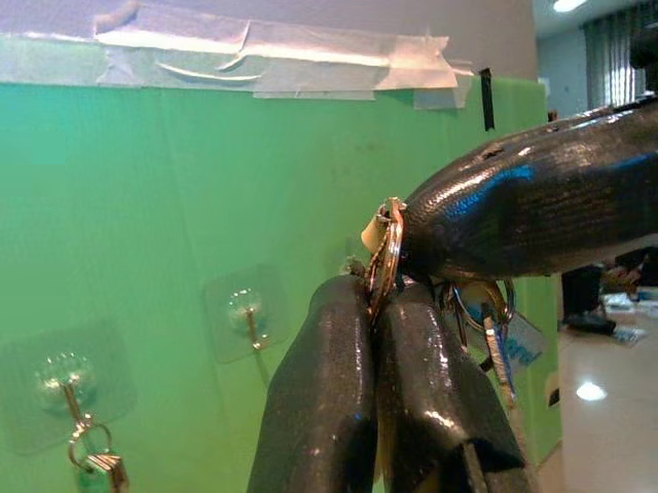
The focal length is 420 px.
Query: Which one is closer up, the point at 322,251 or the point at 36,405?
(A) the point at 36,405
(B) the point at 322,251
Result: A
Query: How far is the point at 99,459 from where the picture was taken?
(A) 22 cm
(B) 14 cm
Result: A
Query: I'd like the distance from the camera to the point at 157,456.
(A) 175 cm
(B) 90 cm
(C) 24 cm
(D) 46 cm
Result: C
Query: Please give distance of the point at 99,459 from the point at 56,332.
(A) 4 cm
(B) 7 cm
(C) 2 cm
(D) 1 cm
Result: B
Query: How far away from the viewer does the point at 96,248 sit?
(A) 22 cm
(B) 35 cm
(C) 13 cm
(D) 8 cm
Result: A
